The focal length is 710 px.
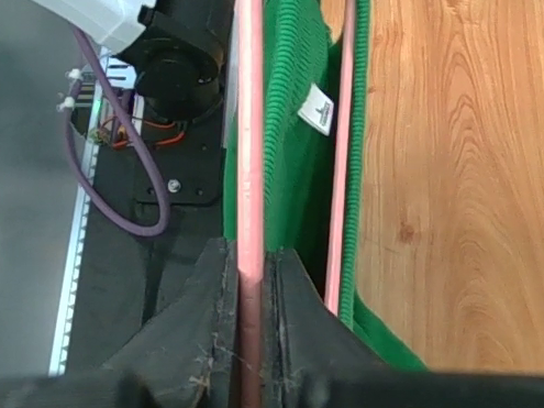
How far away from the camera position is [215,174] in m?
0.581

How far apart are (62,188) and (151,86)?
135 millimetres

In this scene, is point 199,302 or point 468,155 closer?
point 199,302

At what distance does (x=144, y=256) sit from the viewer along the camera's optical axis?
56.7cm

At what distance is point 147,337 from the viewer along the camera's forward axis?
0.093 metres

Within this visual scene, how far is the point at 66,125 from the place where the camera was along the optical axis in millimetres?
610

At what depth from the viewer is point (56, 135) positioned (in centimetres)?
61.4

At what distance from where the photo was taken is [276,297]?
0.353ft

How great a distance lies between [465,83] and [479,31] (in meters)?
0.055

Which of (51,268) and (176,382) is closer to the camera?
(176,382)

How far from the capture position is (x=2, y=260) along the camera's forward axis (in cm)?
57.5

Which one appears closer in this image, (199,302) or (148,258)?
(199,302)

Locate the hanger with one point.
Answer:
[244, 30]

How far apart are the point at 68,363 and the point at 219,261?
451mm

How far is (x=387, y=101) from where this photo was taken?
0.606 meters

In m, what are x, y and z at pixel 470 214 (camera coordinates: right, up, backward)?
(0.157, -0.008, -0.564)

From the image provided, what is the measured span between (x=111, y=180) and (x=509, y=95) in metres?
0.343

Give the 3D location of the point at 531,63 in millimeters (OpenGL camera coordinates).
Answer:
(224, 122, -609)
